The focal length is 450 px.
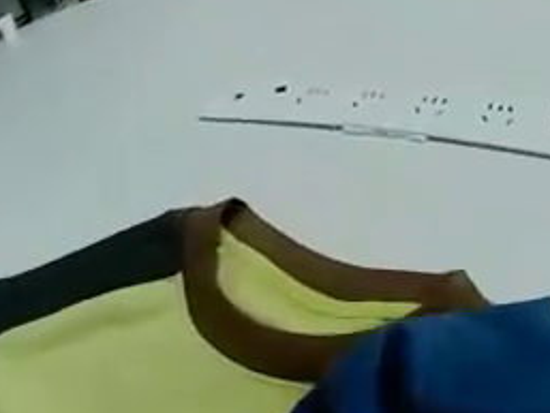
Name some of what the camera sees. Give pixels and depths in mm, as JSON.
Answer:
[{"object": "white power strip", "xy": [422, 116], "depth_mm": 268}]

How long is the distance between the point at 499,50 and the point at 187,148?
0.25 meters

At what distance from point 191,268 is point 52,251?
0.13 m

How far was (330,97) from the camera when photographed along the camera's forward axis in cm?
31.4

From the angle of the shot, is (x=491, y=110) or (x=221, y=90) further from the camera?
(x=221, y=90)

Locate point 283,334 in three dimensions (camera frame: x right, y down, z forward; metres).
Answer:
(0.003, 0.049, 0.167)

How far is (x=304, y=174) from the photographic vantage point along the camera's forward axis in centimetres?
25.6

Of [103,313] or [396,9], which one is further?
[396,9]

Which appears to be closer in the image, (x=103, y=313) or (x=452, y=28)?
(x=103, y=313)

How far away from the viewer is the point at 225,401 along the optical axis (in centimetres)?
16.2

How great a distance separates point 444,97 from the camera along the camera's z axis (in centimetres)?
28.0

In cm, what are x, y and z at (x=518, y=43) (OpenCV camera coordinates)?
(19.7, -14.1, 31.9)

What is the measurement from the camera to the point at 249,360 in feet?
0.55

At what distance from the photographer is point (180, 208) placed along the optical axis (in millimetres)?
266

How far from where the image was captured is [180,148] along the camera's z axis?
12.55 inches

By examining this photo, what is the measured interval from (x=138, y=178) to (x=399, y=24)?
0.27 meters

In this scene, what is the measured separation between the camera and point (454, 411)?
0.325ft

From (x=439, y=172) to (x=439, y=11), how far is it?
0.26 m
